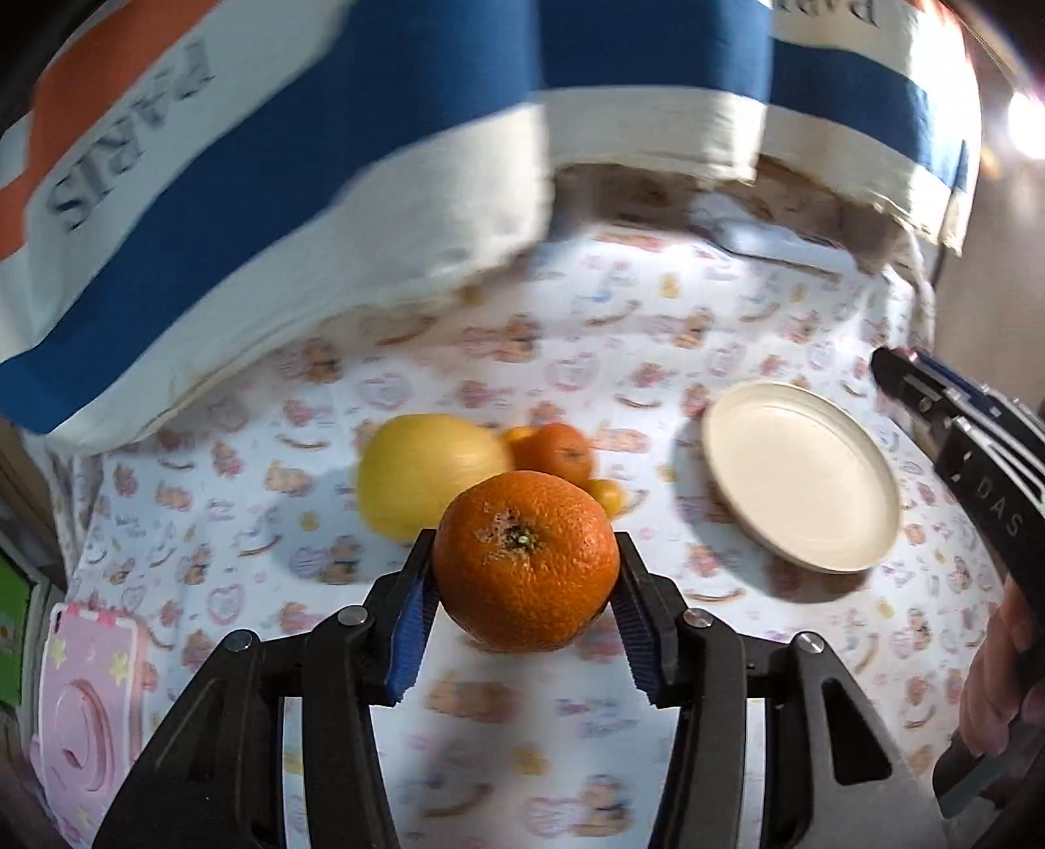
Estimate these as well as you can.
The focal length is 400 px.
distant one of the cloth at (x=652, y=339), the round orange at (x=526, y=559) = the cloth
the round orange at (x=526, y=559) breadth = 4.6 centimeters
